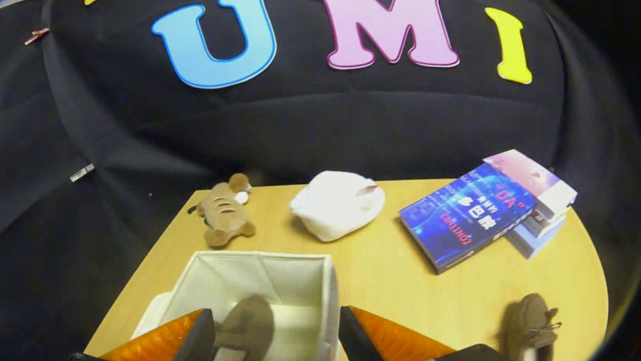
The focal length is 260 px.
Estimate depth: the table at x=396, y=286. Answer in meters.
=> Somewhere near 0.400 m.
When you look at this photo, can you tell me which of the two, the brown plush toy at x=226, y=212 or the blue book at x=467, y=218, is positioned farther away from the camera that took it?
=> The brown plush toy sits farther back.
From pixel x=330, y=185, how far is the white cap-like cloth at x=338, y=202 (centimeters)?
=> approx 4.2 cm
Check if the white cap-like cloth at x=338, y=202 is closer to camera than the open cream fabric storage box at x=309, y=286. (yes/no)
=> No
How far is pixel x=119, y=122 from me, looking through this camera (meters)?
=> It's about 0.637 m away.
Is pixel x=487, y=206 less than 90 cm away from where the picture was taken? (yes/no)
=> Yes
